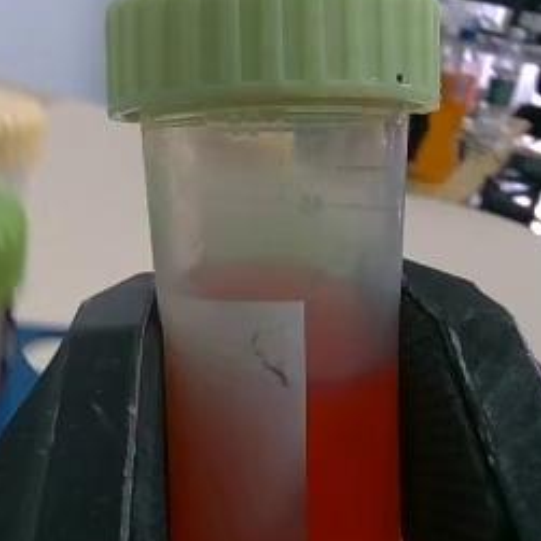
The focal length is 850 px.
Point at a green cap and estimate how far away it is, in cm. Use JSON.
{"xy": [268, 33], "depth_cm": 7.2}
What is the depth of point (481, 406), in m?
0.07
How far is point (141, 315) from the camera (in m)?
0.08
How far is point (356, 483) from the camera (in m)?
0.08
